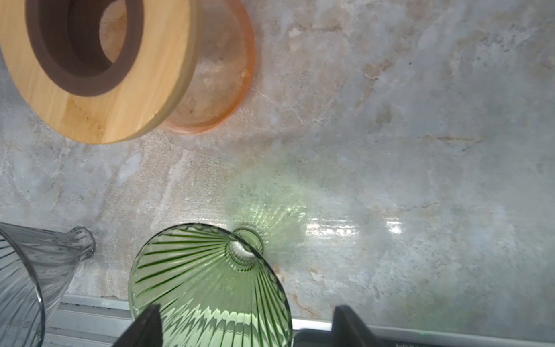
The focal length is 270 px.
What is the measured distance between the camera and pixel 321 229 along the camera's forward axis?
0.208 m

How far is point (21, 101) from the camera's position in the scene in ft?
0.759

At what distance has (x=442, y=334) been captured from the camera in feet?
0.679

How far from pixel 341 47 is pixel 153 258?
0.563ft

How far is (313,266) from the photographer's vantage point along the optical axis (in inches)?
8.42

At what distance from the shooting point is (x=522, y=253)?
0.190m

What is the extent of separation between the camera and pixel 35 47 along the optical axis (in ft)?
0.355

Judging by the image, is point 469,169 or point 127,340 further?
point 469,169

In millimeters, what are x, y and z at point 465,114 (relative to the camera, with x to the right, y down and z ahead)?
(115, -35, 180)

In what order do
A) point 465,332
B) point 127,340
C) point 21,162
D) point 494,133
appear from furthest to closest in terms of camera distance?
point 21,162 > point 465,332 > point 494,133 > point 127,340

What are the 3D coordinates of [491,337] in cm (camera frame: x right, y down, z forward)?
(14.2, 10.3, 20.2)

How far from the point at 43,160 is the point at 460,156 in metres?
0.348

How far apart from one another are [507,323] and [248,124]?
0.215 meters

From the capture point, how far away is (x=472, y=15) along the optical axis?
170mm

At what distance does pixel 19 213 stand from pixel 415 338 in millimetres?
379

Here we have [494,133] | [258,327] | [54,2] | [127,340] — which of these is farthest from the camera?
[494,133]

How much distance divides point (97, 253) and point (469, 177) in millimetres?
312

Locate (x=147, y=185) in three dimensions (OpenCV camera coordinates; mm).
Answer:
(-115, 10, 225)

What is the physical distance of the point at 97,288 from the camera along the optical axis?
0.255 meters

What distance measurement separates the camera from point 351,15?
0.179 meters

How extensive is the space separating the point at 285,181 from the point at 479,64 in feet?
0.449
